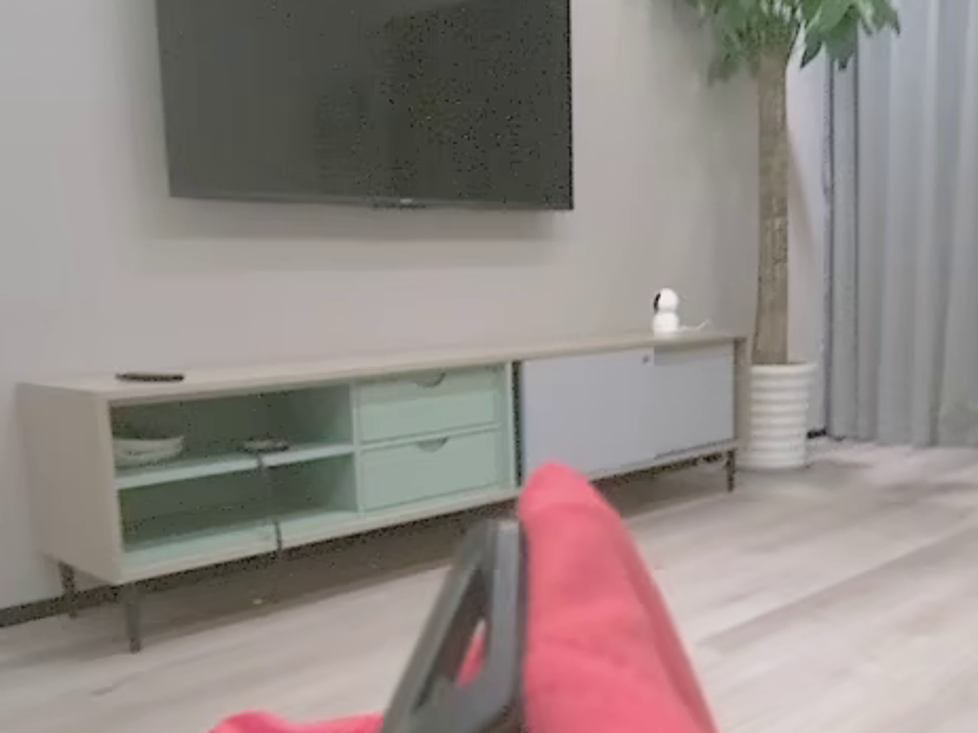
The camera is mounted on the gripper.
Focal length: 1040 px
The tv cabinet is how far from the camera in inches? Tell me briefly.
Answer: Seen from the camera, the tv cabinet lies at a depth of 81 inches.
